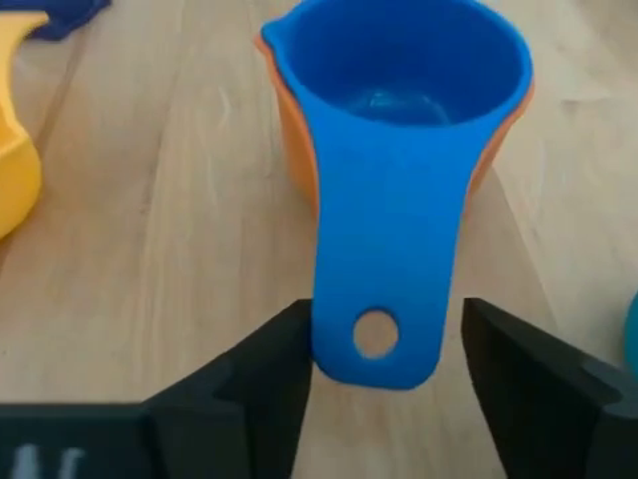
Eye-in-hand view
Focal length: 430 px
Which sits further from the lens, the blue measuring cup seen at column 398, row 80 or the spot at pixel column 11, row 367?
Answer:
blue measuring cup seen at column 398, row 80
Work out how far the spot at pixel column 380, row 301 is from the camera's viewpoint. Measure in centimetres. Number only.
Answer:
9.0
distance from camera to the spot at pixel column 5, row 343, in centimetres? Number only.
Answer:
13.5
I'd like to know the distance between the blue measuring cup seen at column 398, row 80 and the spot at pixel column 456, row 367. Measure in centimetres. Number only.
Answer:
11.0
Camera-to-spot at pixel column 154, row 129 range, in centimetres? Number only.
Answer:
18.8
The spot at pixel column 313, row 421 is how far from the spot at pixel column 380, row 301, in centimetres? Number only.
Answer:
5.3
